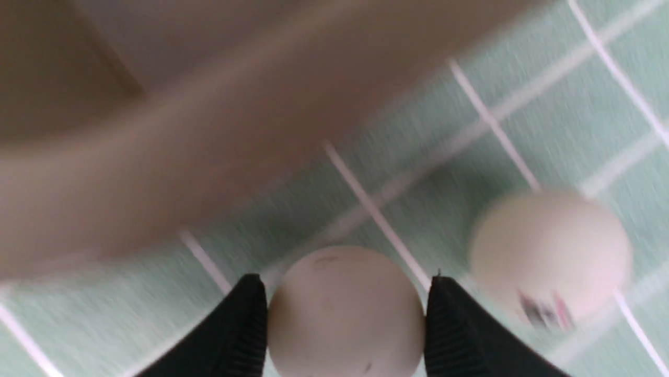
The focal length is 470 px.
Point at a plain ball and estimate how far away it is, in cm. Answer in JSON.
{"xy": [347, 320], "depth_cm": 10.1}
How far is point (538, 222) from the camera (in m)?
0.12
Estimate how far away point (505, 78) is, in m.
0.15
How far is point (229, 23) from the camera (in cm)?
13.6
